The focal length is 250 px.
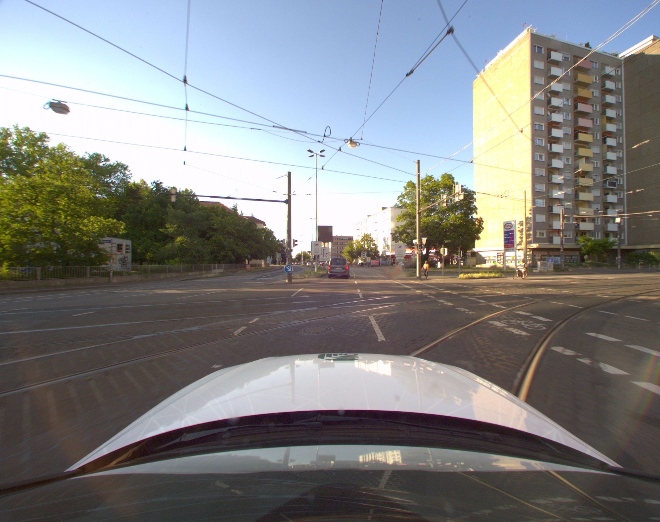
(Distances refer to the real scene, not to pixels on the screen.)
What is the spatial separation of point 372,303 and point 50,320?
9.64 meters

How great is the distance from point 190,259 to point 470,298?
31095 mm

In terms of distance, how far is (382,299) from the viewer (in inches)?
403

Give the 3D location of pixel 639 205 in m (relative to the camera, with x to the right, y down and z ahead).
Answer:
(59.73, -10.47, 48.40)

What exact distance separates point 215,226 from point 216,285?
1073 inches

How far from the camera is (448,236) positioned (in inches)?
1361

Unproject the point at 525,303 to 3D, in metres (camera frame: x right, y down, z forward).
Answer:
(7.10, 1.63, 9.16)

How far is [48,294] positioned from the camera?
13.4 m

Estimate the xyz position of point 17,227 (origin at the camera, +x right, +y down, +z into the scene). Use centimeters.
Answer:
(-2099, -205, 1633)

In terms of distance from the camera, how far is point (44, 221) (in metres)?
17.0

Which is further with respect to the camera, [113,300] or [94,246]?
[94,246]

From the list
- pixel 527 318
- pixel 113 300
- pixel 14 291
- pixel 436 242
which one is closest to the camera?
pixel 527 318

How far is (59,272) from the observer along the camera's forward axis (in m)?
18.2

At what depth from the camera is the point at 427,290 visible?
45.9 feet

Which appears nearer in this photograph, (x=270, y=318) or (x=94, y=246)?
(x=270, y=318)

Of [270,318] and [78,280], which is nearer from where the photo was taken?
[270,318]

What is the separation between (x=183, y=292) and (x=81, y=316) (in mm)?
5762

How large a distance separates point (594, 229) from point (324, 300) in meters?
62.0

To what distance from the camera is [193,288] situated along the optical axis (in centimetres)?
1546

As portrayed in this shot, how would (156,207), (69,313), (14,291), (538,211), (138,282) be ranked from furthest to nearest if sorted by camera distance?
(538,211), (156,207), (138,282), (14,291), (69,313)

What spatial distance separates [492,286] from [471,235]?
2143cm

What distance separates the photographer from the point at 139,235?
4049 centimetres

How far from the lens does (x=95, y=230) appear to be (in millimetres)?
19498
